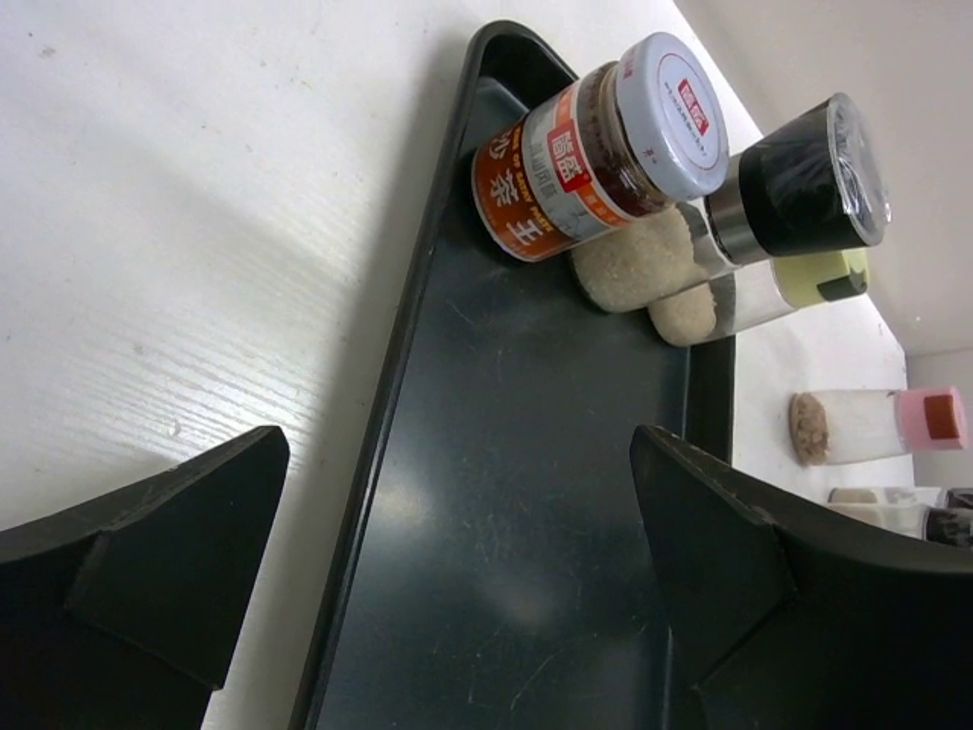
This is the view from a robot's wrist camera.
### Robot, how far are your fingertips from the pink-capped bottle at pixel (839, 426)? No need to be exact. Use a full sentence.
The Euclidean distance from the gripper fingertips to the pink-capped bottle at pixel (839, 426) is 17in.

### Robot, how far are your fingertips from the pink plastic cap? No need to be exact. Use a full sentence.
The Euclidean distance from the gripper fingertips to the pink plastic cap is 17in.

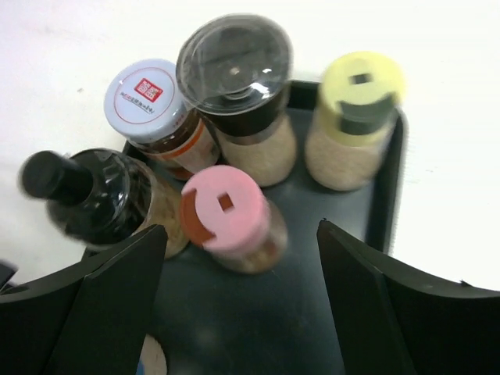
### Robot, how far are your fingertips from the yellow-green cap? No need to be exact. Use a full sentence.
The Euclidean distance from the gripper fingertips to the yellow-green cap is 4in.

